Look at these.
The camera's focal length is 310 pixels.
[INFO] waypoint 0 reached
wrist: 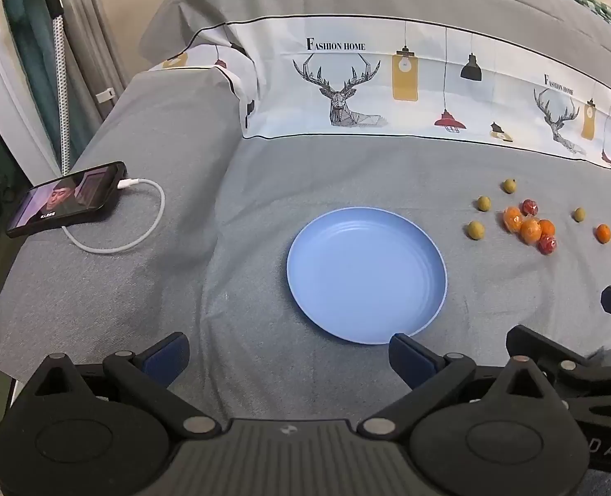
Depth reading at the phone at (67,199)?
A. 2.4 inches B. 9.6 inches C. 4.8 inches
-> B. 9.6 inches
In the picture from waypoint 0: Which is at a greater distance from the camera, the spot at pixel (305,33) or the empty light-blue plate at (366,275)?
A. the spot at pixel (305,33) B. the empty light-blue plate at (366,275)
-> A. the spot at pixel (305,33)
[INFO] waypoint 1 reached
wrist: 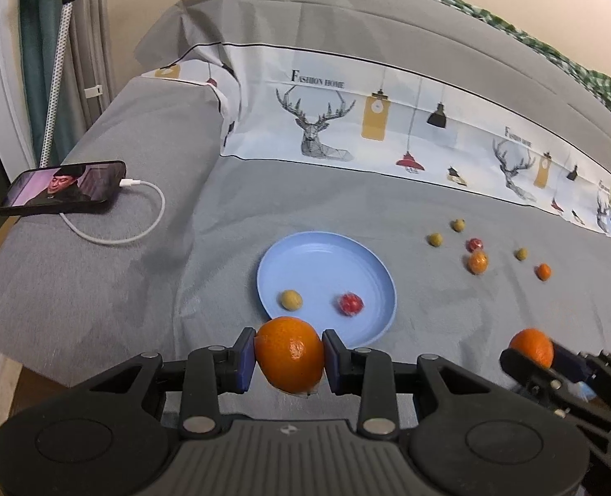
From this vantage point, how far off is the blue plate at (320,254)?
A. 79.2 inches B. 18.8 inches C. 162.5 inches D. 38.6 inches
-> B. 18.8 inches
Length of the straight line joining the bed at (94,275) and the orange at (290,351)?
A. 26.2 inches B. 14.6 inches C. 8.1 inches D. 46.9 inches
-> C. 8.1 inches
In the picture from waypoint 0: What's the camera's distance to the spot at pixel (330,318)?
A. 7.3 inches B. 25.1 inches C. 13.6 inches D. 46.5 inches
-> C. 13.6 inches
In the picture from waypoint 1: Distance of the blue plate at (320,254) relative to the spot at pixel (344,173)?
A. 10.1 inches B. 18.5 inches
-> A. 10.1 inches
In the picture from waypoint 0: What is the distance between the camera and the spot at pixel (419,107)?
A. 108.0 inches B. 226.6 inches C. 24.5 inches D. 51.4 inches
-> C. 24.5 inches
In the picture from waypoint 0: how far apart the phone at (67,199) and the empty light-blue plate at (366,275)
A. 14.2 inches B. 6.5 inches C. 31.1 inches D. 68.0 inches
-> A. 14.2 inches
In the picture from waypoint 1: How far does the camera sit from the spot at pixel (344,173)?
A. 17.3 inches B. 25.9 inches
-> B. 25.9 inches
